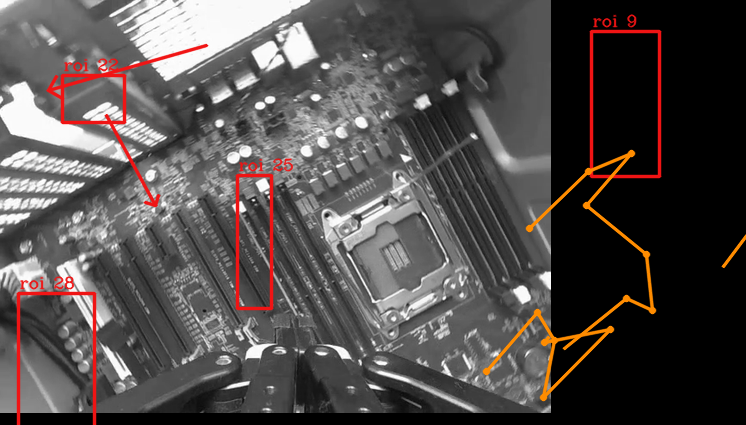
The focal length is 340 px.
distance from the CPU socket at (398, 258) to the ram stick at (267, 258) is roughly 0.091 meters
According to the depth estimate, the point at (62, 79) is 0.120 meters from the camera.
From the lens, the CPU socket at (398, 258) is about 0.236 meters away.
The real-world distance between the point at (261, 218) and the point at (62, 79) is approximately 0.141 meters.
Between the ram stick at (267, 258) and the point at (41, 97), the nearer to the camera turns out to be the point at (41, 97).
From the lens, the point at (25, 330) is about 0.217 meters away.
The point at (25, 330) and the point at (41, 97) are 0.169 meters apart.
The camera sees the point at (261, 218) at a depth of 0.232 meters.
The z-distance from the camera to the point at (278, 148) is 0.232 meters.
